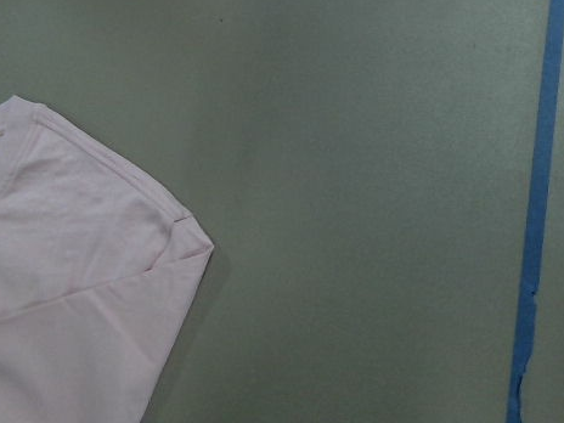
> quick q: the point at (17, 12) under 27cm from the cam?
No
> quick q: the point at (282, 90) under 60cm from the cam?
Yes
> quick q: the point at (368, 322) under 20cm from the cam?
No
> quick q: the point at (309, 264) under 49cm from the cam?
Yes
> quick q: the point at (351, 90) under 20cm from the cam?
No
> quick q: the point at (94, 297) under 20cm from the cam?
No
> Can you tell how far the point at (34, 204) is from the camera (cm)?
About 37.2cm.
